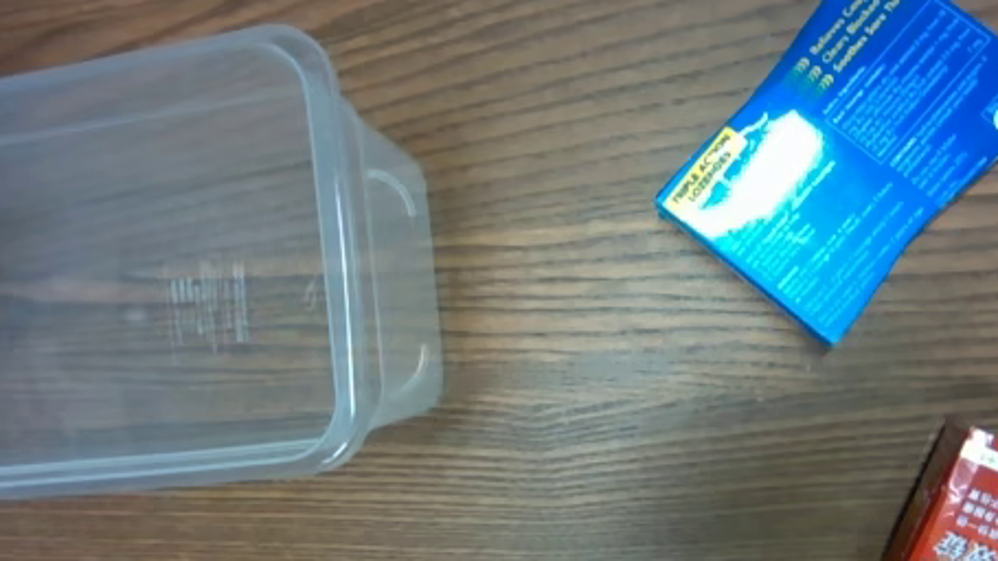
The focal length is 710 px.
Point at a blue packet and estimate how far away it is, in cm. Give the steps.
Pixel: (904, 97)
Edge pixels: (772, 70), (940, 211)
Size in the image = √((940 − 772)² + (211 − 70)²) = 219 px
Physical size ≈ 7.3 cm
Distance = focal length × physical size / size in the image = 710 × 7.3 / 219 = 23.7 cm
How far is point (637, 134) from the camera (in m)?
0.28
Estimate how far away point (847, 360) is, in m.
0.27
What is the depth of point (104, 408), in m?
0.34
